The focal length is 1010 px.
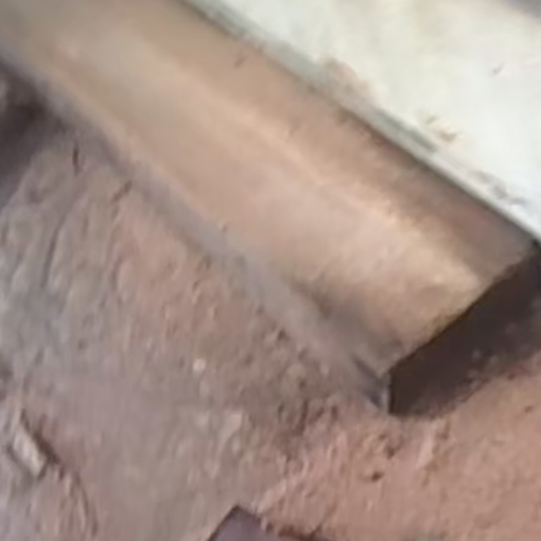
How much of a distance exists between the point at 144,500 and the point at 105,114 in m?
0.20

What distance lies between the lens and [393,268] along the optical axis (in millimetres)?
451

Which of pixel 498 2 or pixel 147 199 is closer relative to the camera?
pixel 498 2

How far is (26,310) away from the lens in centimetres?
51.1

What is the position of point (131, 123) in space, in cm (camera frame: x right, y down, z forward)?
(-7.3, -7.7, 52.1)

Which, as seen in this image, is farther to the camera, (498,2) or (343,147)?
(343,147)

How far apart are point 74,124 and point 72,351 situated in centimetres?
14.5

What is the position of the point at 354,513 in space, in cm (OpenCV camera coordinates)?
(3.4, 9.8, 42.4)

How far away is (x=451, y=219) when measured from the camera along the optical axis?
0.46m

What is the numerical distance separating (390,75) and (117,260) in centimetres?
17.1

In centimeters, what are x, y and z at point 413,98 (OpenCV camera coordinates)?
(6.6, -7.9, 45.9)

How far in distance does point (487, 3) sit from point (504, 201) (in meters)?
0.12

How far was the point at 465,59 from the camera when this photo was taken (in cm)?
40.3

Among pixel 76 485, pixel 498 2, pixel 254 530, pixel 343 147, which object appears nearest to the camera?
pixel 498 2

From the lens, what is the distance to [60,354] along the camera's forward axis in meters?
0.49

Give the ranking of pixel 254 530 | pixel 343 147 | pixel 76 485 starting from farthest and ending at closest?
pixel 343 147 → pixel 76 485 → pixel 254 530

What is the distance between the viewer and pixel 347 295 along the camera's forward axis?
1.456 feet

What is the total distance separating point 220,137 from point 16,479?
0.19m

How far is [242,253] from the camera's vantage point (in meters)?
0.48

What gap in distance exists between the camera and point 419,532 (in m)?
0.42

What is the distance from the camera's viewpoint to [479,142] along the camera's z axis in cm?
44.4

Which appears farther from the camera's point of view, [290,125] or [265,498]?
[290,125]

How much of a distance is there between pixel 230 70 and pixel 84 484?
0.23m
